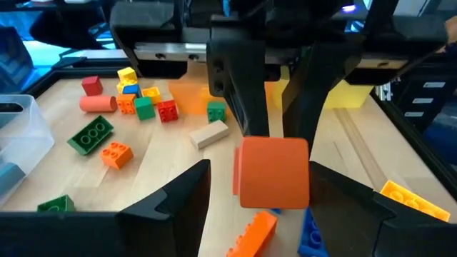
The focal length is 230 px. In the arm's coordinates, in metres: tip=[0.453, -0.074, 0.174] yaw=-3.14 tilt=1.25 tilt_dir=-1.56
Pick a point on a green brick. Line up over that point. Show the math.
Green brick: pixel (93, 135)
Where the gripper would land: (251, 170)
Offset right in the image ≈ -0.240 m
Offset up in the image ≈ 0.214 m
Image right, in the arm's axes = (cos(yaw), sin(yaw)) = (cos(-3.14), sin(-3.14)) = (-1.000, -0.002)
Image up, in the arm's axes = (-sin(yaw), cos(yaw)) = (0.002, -1.000)
Move = offset right · image right + offset up · image up = -0.240 · (-1.000, -0.002) + 0.214 · (0.002, -1.000) = (0.240, -0.214) m
New position = tip + move = (0.453, -0.074) + (0.240, -0.214) = (0.693, -0.288) m
Distance to move = √(0.240² + (-0.214)²) = 0.322 m
Lined up before the move (within 0.02 m)? 0.322 ≥ 0.02, so no
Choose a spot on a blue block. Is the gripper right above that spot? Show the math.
Blue block: pixel (310, 233)
Where the gripper would land: (251, 170)
Offset right in the image ≈ 0.071 m
Offset up in the image ≈ 0.050 m, ignoring height (the point only appears below the landing spot because of the viewpoint)
Image right, in the arm's axes = (cos(yaw), sin(yaw)) = (cos(-3.14), sin(-3.14)) = (-1.000, -0.002)
Image up, in the arm's axes = (-sin(yaw), cos(yaw)) = (0.002, -1.000)
Move = offset right · image right + offset up · image up = 0.071 · (-1.000, -0.002) + 0.050 · (0.002, -1.000) = (-0.071, -0.050) m
New position = tip + move = (0.453, -0.074) + (-0.071, -0.050) = (0.382, -0.124) m
Distance to move = √((-0.071)² + (-0.050)²) = 0.087 m
Lined up (within 0.02 m)? 0.087 ≥ 0.02, so no
